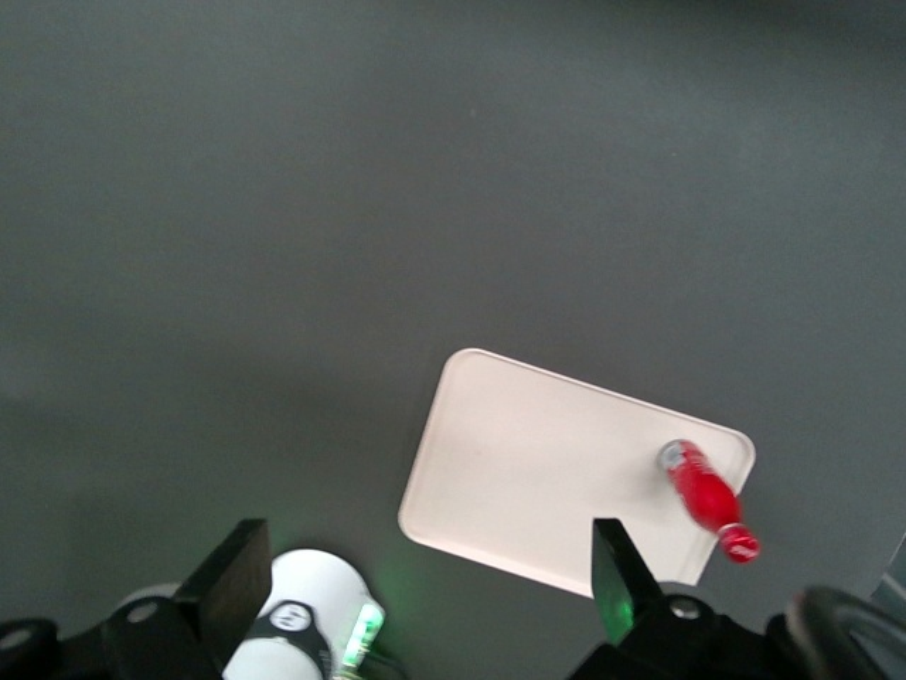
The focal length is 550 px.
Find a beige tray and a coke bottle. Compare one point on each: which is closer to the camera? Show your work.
Beige tray: pixel (552, 469), depth: about 65.7 cm
Coke bottle: pixel (704, 496), depth: about 52.6 cm
Depths: 52.6 < 65.7
Closer: coke bottle
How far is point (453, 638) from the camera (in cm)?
71.9
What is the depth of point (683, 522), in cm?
65.8
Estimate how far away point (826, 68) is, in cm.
54.9
